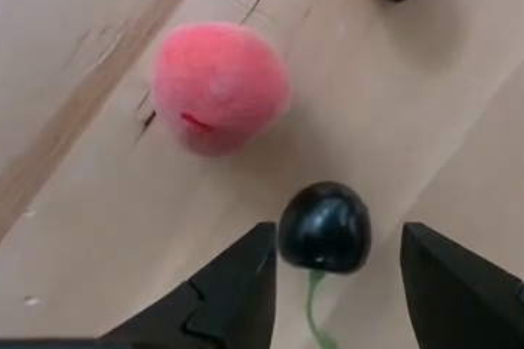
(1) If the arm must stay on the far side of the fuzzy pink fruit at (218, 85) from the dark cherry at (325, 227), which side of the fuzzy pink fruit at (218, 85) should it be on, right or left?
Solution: Left
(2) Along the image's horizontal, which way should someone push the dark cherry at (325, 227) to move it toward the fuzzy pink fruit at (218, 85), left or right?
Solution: Left
